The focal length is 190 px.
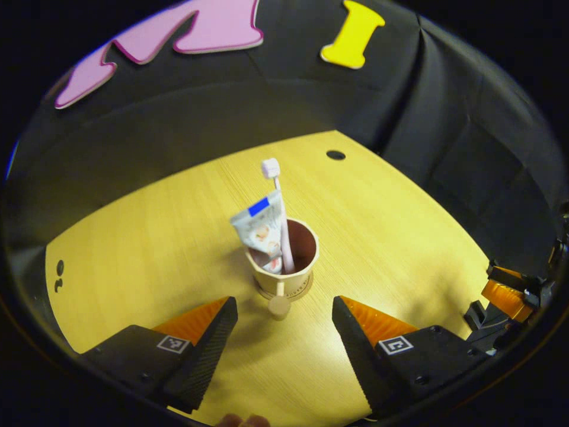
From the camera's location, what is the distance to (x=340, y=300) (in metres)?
0.13

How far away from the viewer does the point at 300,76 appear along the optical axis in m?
0.29

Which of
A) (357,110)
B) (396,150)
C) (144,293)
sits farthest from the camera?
(396,150)

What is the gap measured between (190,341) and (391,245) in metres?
0.34

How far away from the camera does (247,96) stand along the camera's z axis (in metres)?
0.29

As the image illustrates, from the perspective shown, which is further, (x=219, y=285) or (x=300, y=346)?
(x=219, y=285)

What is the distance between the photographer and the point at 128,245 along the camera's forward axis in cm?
27.1

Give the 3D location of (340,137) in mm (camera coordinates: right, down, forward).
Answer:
(177, -277, 544)

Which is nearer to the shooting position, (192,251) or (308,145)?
(192,251)

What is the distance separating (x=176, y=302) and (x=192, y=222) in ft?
0.54

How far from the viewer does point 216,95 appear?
0.25 metres

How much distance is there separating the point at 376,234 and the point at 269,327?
0.25 metres

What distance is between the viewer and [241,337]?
8.07 inches

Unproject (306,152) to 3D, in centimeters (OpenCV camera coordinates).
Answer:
(5.7, -18.5, 47.8)

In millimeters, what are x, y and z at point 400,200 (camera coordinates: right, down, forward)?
(253, -33, 358)

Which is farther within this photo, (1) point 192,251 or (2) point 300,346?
(1) point 192,251

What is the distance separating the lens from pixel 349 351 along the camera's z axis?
3.27 inches

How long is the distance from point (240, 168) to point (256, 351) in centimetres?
40.7

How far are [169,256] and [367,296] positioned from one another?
329 millimetres

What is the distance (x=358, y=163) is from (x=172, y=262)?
48.2 cm

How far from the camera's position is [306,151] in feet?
1.57

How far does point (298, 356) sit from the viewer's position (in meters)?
0.19

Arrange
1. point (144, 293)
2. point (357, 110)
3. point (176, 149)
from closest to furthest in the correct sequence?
point (144, 293)
point (176, 149)
point (357, 110)
